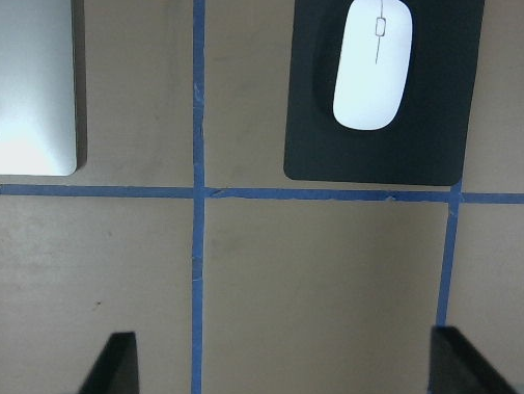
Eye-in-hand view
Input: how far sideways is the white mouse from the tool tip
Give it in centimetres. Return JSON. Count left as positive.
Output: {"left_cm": -9.3}
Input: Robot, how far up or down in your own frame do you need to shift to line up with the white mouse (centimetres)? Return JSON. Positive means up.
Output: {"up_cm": 11.0}
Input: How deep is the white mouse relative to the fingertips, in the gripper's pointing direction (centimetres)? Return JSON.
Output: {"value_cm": 25.4}
